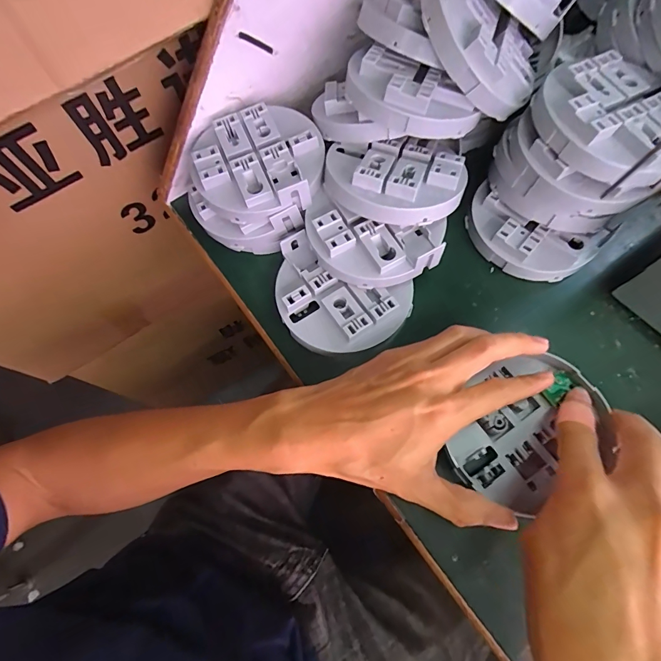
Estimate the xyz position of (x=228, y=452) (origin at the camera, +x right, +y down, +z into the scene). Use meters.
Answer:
(-0.065, 0.078, 0.244)

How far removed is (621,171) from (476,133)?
135 millimetres

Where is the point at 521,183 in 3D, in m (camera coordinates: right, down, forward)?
(0.138, -0.107, 0.276)

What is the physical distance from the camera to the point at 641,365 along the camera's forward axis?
0.893 ft

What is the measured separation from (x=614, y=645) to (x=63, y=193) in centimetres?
48.5

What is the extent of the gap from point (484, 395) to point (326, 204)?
0.592 feet

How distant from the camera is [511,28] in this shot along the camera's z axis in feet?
0.862

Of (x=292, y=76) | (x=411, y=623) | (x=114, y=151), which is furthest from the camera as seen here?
(x=411, y=623)

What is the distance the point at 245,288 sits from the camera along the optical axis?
13.75 inches

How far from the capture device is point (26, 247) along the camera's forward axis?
1.240ft

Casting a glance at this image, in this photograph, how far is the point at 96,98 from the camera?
1.025ft

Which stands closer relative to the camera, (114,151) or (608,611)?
(608,611)

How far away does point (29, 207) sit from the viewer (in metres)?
0.345

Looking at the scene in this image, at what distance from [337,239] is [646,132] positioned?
8.00 inches

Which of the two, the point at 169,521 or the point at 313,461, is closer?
the point at 313,461

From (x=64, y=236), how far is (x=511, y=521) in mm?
464

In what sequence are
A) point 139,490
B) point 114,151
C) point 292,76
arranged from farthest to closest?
point 114,151 > point 292,76 > point 139,490

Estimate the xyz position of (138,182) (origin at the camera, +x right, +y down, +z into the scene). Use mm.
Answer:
(-197, -151, 388)

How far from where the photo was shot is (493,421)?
0.246 metres

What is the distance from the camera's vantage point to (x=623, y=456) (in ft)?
0.651

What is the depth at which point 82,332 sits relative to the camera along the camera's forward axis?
1.662 ft

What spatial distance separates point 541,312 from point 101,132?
1.317ft

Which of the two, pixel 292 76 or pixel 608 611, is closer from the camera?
pixel 608 611
